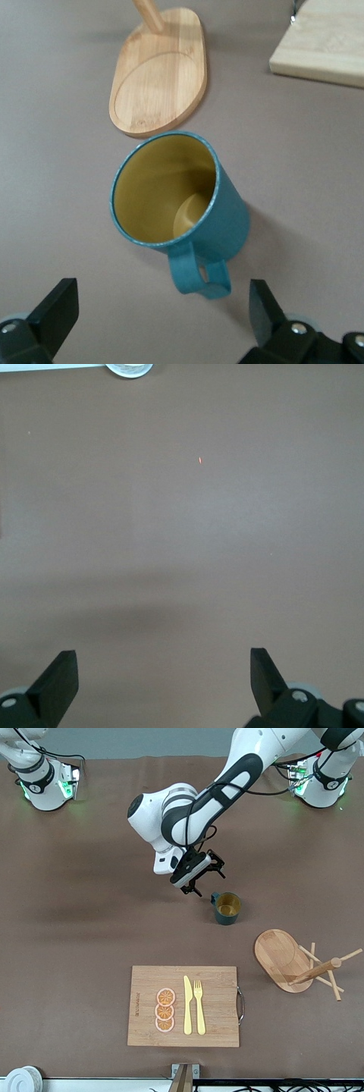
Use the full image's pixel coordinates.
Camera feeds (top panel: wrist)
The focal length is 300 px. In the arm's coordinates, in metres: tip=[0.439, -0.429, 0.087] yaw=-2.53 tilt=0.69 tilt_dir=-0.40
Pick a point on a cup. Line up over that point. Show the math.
Cup: pixel (180, 197)
Where the gripper would land: (216, 308)
Error right in the picture ≈ -0.019 m
Error up in the picture ≈ 0.094 m
Picture right, in the arm's axes = (cos(yaw), sin(yaw)) = (cos(-2.53), sin(-2.53)) = (-0.819, -0.574)
Picture up, in the arm's axes = (-sin(yaw), cos(yaw)) = (0.574, -0.819)
Move = error right * picture right + error up * picture up = -0.019 * (-0.819, -0.574) + 0.094 * (0.574, -0.819) = (0.070, -0.066) m
Target = tip + move = (0.439, -0.429) + (0.070, -0.066) = (0.509, -0.495) m
Length of the move = sqrt(0.070^2 + (-0.066)^2) = 0.096 m
Already lined up (within 0.02 m)? 0.096 >= 0.02, so no
